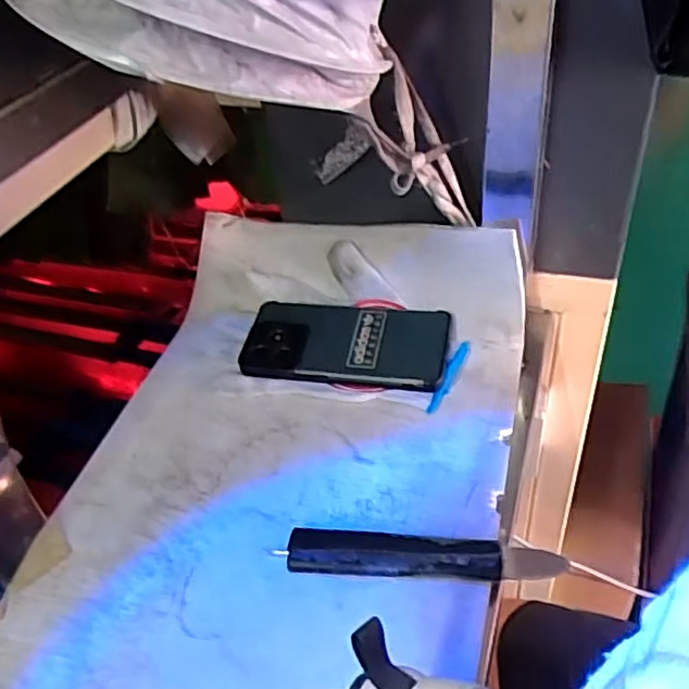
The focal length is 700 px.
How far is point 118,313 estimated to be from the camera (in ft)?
2.384

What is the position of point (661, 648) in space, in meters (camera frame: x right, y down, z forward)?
(0.088, 0.084, 0.193)

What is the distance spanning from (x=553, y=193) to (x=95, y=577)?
432 mm

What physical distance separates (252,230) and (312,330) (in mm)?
126

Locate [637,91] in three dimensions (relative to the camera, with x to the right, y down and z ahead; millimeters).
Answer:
(198, -171, 472)

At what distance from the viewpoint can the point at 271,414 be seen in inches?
21.10

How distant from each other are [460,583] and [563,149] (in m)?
0.319

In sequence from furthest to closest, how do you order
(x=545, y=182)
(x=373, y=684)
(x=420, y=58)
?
(x=420, y=58)
(x=545, y=182)
(x=373, y=684)

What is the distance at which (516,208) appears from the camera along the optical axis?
0.780 m

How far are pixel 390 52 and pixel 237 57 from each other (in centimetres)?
11.7

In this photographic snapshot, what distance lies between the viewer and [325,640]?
0.403m

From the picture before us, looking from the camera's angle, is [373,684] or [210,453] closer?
[373,684]

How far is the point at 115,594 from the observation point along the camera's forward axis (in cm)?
43.2

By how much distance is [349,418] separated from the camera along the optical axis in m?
0.531

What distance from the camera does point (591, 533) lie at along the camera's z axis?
938 mm

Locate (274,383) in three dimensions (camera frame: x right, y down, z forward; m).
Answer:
(-0.056, 0.031, 0.553)

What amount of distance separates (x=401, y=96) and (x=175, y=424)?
0.950 feet

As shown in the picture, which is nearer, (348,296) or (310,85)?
(310,85)

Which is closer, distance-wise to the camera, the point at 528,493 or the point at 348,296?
the point at 348,296

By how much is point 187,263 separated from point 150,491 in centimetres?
34.6

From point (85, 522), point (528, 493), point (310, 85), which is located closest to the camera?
point (310, 85)

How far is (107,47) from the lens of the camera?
0.327 meters

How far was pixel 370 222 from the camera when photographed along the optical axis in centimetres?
61.5
